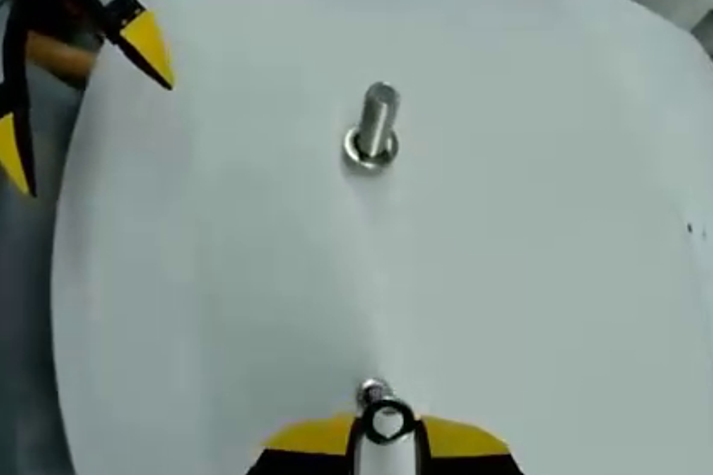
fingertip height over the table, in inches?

2.9

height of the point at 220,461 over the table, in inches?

0.0

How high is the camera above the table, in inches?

8.3

